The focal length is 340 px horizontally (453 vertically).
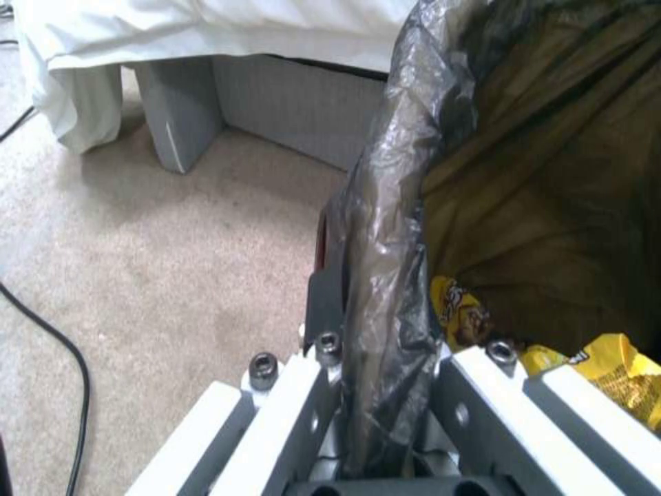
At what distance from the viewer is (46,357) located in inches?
16.88

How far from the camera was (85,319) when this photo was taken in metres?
0.46

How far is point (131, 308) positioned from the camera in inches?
18.82

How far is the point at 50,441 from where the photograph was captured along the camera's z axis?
38.1 centimetres

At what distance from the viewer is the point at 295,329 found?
1.600 feet

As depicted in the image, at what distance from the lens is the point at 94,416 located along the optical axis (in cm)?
40.0

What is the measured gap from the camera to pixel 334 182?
2.212 feet

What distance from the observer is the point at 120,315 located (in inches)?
18.54

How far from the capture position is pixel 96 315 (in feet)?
1.53
